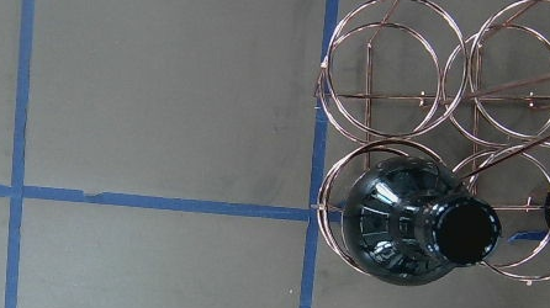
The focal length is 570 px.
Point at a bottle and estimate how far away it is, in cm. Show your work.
Location: (406, 190)
Endpoints: (372, 274), (457, 178)
Size in the image = √((457 − 372)² + (274 − 178)²) = 128 px
Real size ≈ 6.8 cm
Distance = focal length × real size / size in the image = 570 × 6.8 / 128 = 30.3 cm
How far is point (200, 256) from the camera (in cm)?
47.1
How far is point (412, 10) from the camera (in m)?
0.454
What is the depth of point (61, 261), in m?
0.471
